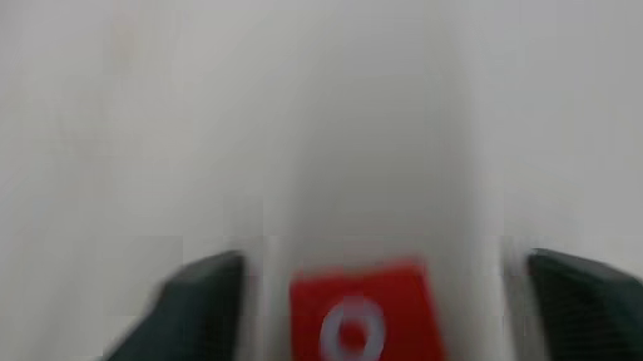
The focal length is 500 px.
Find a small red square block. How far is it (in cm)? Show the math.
Position in the image: (370, 359)
Edge pixels: (293, 354), (438, 333)
Span in the image = sqrt((438 - 293)**2 + (354 - 333)**2) = 147 px
Actual span ~ 2.7 cm
Depth = focal length * actual span / span in the image = 500 * 2.7 / 147 = 9.2 cm
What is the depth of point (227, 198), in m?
0.119
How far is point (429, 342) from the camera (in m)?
0.091
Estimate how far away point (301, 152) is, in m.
0.125
